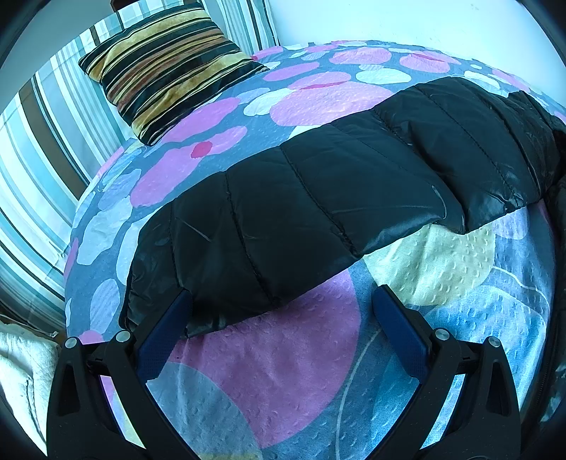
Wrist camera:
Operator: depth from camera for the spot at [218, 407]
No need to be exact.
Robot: 76mm
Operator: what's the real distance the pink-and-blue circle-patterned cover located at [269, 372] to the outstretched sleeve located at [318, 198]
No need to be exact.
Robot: 91mm
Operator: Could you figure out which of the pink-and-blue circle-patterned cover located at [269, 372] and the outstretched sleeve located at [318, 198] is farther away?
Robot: the outstretched sleeve
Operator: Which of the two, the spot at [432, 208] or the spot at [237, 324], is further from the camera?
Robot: the spot at [237, 324]
